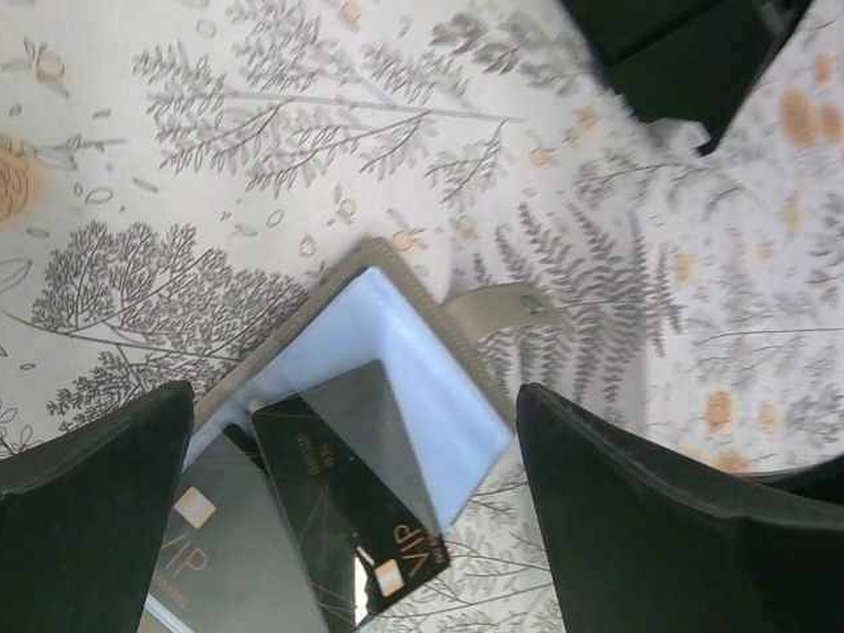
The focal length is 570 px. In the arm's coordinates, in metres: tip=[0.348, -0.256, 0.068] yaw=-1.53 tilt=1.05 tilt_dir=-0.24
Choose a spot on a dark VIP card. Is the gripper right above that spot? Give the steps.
Dark VIP card: at (371, 546)
Going straight down, the gripper lands at: (295, 391)
Gap right in the image: about 0.029 m
Gap up in the image: about -0.054 m
Image right, in the arm's axes = (cos(yaw), sin(yaw)) = (cos(-1.53), sin(-1.53)) = (0.041, -0.999)
Image up, in the arm's axes = (-sin(yaw), cos(yaw)) = (0.999, 0.041)
Move = gap right * image right + gap up * image up = 0.029 * (0.041, -0.999) + (-0.054) * (0.999, 0.041) = (-0.053, -0.031) m
Target = tip + move = (0.348, -0.256) + (-0.053, -0.031) = (0.295, -0.287) m
Length of the move = sqrt((-0.053)^2 + (-0.031)^2) = 0.061 m
Lined up (within 0.02 m)? 0.061 >= 0.02, so no
